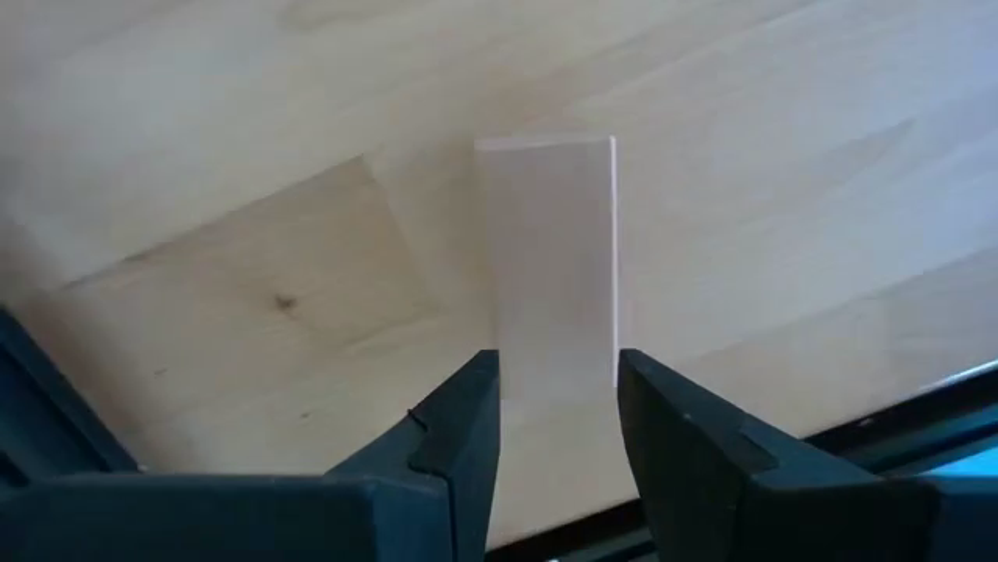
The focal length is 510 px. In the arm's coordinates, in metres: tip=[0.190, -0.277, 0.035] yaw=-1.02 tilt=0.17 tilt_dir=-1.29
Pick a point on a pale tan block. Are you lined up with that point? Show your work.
Pale tan block: pixel (549, 256)
Where the gripper would land: (512, 293)
Offset right in the image ≈ 0.011 m
Offset up in the image ≈ 0.011 m
Image right, in the arm's axes = (cos(yaw), sin(yaw)) = (cos(-1.02), sin(-1.02)) = (0.523, -0.852)
Image up, in the arm's axes = (-sin(yaw), cos(yaw)) = (0.852, 0.523)
Move = offset right × image right + offset up × image up = 0.011 × (0.523, -0.852) + 0.011 × (0.852, 0.523) = (0.015, -0.004) m
Goal = tip + move = (0.190, -0.277) + (0.015, -0.004) = (0.205, -0.281) m
Distance to move = √(0.015² + (-0.004)²) = 0.016 m
Lined up (within 0.02 m)? 0.016 < 0.02, so yes
